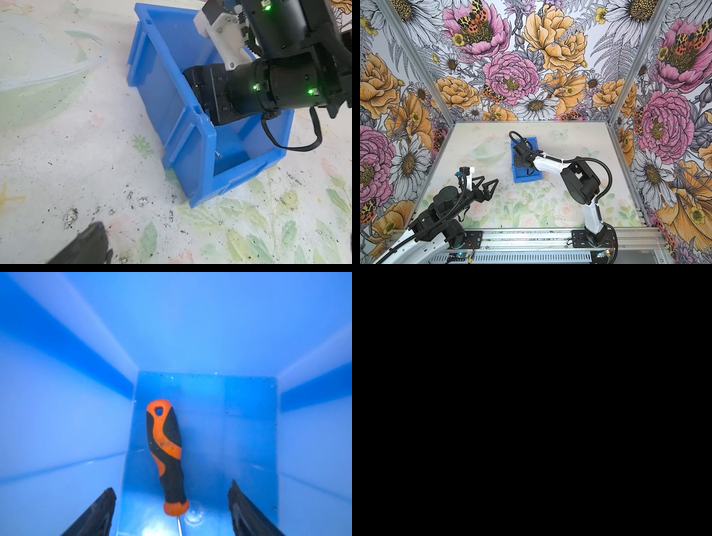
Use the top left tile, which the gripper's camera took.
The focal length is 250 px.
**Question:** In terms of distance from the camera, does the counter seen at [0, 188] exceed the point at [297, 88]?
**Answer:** yes

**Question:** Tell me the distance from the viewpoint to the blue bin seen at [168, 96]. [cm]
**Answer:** 32

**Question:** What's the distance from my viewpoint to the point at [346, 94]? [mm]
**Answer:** 182

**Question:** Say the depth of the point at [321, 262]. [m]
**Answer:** 0.34

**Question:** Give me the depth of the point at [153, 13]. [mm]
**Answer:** 337

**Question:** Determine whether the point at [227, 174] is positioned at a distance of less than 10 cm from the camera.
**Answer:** no

